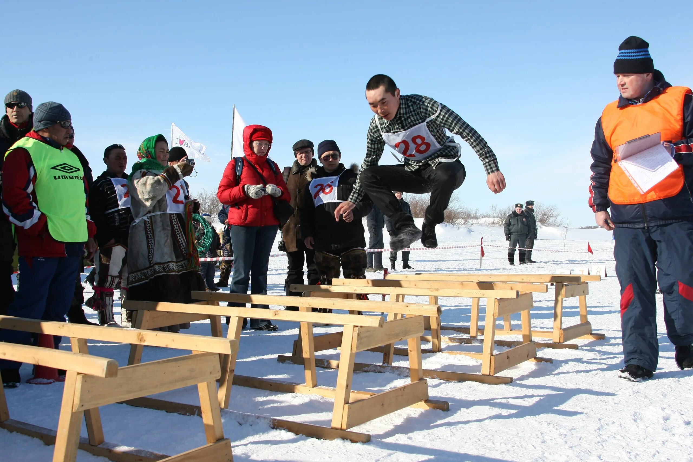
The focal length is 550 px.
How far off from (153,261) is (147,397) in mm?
1765

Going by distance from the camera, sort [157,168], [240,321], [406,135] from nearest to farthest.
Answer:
[240,321], [406,135], [157,168]

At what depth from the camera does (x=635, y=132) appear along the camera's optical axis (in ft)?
12.3

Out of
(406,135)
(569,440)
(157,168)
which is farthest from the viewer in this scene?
(157,168)

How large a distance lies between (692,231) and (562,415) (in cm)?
168

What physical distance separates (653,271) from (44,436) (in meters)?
3.78

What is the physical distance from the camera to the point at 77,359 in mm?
1824

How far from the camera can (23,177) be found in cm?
348

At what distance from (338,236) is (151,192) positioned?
2066 mm

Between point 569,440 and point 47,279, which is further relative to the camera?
point 47,279

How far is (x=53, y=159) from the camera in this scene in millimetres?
3654

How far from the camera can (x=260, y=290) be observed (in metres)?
5.68

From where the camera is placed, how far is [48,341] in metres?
3.35

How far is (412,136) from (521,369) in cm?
188

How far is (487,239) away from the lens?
3008 cm

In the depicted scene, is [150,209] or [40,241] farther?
[150,209]

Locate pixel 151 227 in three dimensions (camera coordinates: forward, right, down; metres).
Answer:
(4.77, -1.68, -0.03)

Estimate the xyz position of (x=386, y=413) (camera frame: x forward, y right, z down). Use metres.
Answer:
(2.77, 0.20, 0.92)

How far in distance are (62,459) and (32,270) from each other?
6.86ft

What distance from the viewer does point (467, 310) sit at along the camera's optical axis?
24.7 ft

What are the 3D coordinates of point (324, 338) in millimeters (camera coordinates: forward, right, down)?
(4246, -167, 827)

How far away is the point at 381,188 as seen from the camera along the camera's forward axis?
177 inches

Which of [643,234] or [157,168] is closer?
[643,234]
